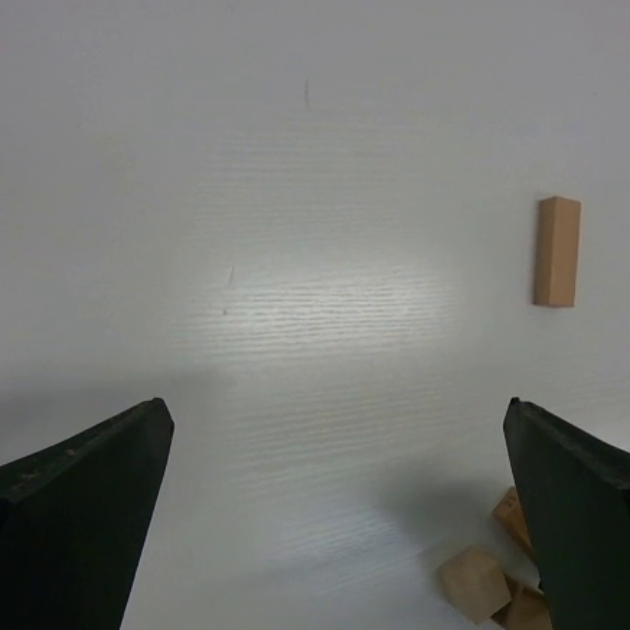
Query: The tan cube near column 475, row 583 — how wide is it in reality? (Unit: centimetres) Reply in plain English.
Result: The real-world width of the tan cube near column 475, row 583 is close to 3.8 centimeters.
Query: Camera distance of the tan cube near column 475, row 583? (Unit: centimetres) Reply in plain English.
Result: By my estimate, the tan cube near column 475, row 583 is 34.5 centimeters from the camera.
